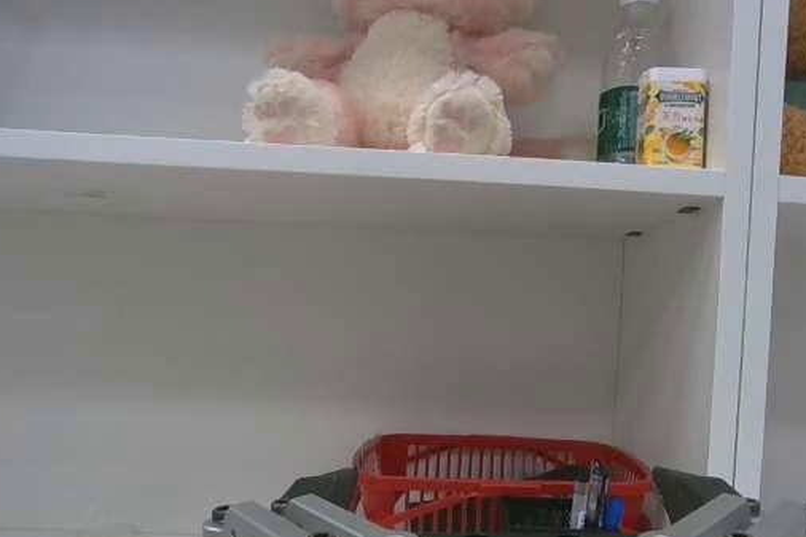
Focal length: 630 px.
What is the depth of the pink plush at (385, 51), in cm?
53.6
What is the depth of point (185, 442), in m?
0.638
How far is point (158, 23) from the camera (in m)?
0.624
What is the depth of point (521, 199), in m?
0.463
